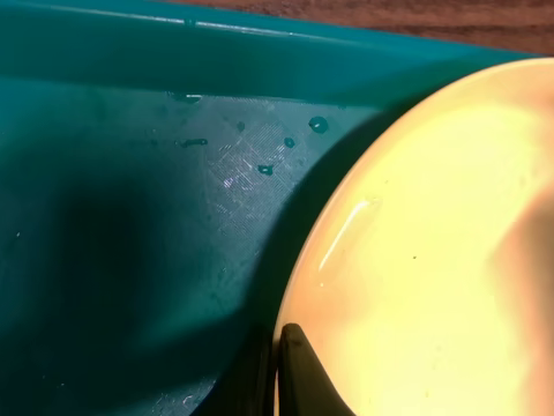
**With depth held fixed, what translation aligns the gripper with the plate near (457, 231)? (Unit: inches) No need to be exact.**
2 inches to the right, 1 inch up

